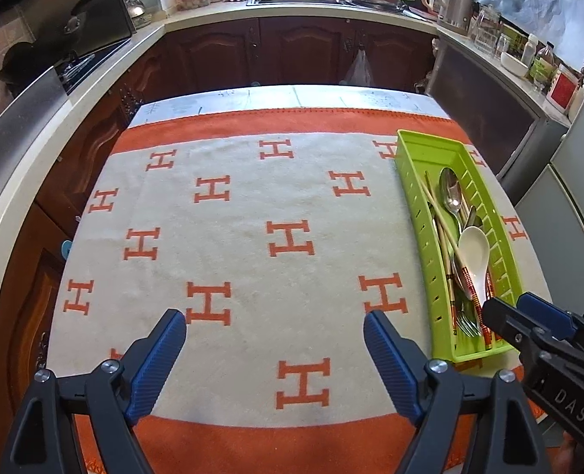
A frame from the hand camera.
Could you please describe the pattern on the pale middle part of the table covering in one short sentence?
It has scattered reddish-orange motifs shaped like a letter H or I on a pale background.

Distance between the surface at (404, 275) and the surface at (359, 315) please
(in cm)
~7.0 cm

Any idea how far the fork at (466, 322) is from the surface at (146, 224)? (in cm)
38.4 cm

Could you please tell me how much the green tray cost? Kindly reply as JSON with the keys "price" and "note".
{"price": null, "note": "The price can't be told from the photo."}

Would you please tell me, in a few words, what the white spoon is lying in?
In the green tray.

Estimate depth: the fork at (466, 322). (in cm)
Roughly 22.7 cm.

